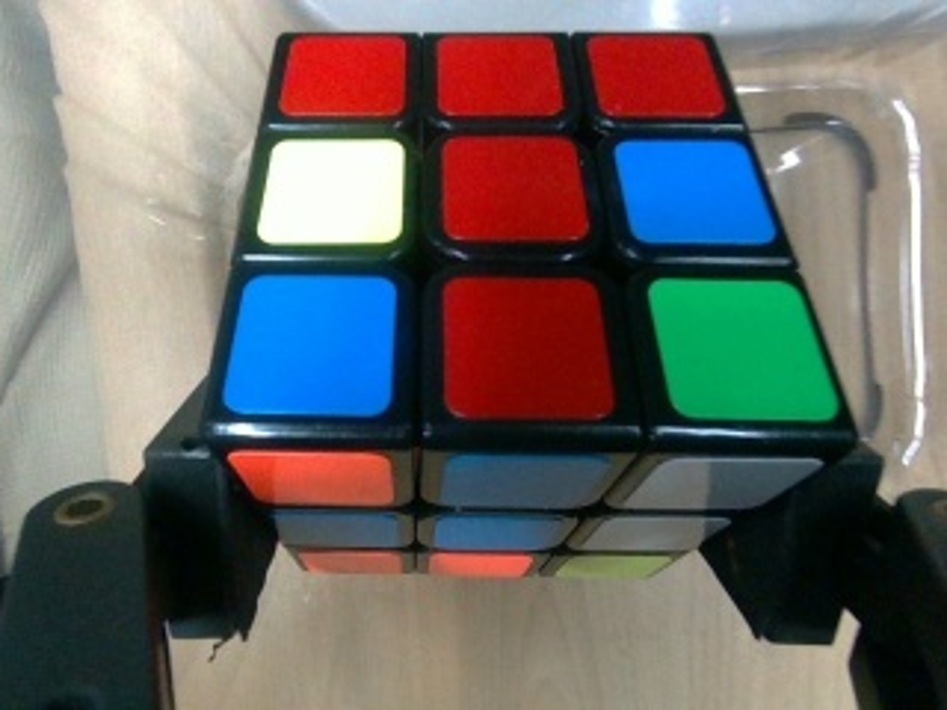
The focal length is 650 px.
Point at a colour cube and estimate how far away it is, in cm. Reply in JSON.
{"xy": [525, 386], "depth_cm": 6.4}
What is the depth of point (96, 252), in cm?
18.2
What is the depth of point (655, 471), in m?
0.066
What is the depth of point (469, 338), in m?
0.066
